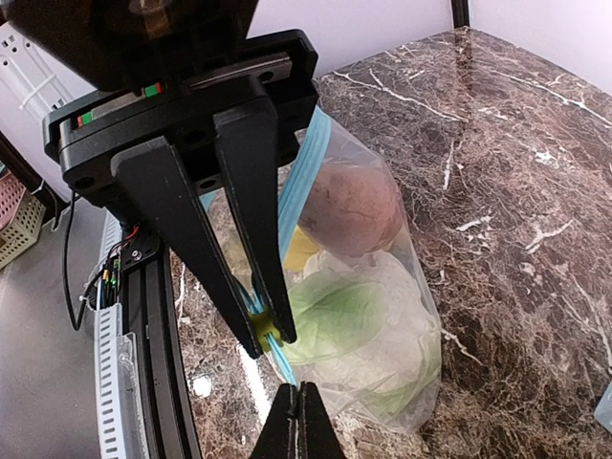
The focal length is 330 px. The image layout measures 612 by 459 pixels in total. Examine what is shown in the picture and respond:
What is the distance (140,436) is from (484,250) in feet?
1.225

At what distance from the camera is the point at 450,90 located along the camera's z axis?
0.431m

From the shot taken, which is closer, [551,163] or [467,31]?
[551,163]

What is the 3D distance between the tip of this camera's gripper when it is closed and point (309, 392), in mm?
13

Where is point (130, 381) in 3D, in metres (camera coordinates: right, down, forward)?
(-0.176, 0.160, 0.292)

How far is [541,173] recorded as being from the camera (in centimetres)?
29.2

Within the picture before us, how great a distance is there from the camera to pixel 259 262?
10.0cm

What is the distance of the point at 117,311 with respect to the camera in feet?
1.173

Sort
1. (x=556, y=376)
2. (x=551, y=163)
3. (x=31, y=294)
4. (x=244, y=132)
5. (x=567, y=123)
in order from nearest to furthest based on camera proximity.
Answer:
(x=244, y=132) → (x=556, y=376) → (x=551, y=163) → (x=567, y=123) → (x=31, y=294)

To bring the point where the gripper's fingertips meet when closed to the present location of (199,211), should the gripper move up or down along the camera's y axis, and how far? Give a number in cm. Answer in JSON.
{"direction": "up", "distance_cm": 5.7}

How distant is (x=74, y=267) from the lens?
1.473 feet

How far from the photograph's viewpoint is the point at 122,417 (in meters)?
0.267

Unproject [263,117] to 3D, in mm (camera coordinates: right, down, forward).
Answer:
(-10, -33, 92)

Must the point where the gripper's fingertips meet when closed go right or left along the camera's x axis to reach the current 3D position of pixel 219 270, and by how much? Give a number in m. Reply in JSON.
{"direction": "left", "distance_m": 0.024}

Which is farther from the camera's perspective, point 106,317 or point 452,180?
point 106,317

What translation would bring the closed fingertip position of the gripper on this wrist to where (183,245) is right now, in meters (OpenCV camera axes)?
(-0.034, -0.047, 0.000)

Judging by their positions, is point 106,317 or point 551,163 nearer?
point 551,163

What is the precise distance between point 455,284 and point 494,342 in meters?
0.063

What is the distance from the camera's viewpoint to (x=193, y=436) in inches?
9.56

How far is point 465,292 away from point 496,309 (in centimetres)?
3.2

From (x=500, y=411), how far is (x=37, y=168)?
32.02 inches

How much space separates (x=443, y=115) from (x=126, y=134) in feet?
1.382

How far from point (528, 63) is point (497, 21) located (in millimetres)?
175

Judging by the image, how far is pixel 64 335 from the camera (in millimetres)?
364

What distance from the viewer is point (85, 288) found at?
40.1cm

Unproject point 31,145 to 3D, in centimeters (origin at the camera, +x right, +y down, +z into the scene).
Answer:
(-53.4, -17.0, 49.3)

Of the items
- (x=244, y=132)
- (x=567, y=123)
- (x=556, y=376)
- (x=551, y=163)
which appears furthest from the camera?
(x=567, y=123)
